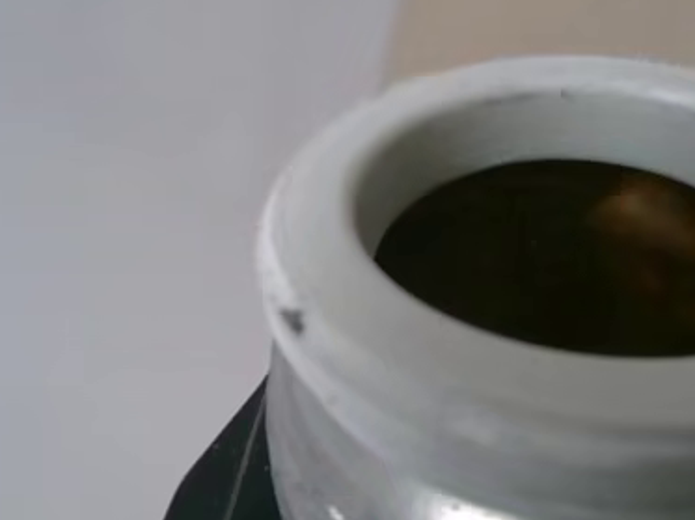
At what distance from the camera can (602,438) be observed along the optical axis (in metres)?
0.057

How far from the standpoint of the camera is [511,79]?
0.214ft

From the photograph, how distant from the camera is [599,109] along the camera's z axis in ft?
0.206

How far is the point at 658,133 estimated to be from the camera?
6.2cm

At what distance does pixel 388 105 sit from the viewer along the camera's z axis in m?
0.064

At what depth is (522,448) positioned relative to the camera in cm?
5.7
